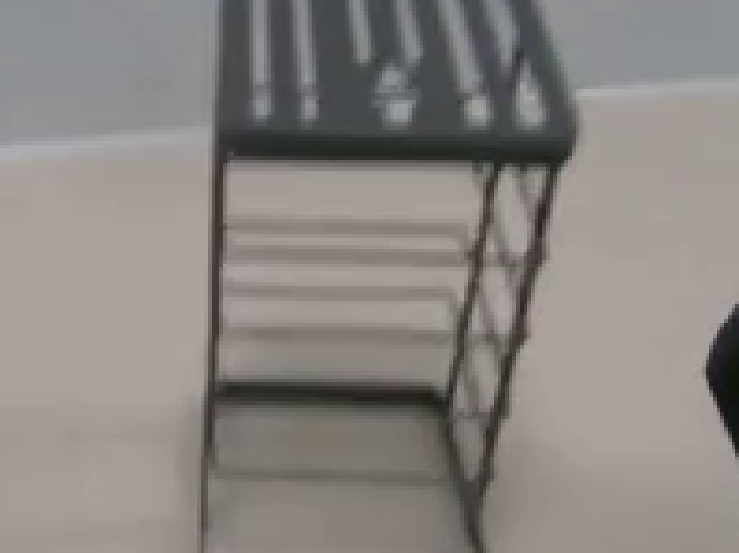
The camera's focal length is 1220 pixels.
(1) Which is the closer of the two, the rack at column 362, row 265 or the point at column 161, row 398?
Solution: The point at column 161, row 398
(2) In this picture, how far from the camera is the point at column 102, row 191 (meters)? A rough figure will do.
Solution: Around 0.79 meters
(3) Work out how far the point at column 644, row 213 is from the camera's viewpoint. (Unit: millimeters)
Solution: Around 837 millimeters
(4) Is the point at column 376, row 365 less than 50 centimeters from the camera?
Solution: Nope
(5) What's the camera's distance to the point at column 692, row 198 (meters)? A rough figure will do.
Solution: Around 0.86 meters
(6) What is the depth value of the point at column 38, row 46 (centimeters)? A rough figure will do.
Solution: Around 80 centimeters
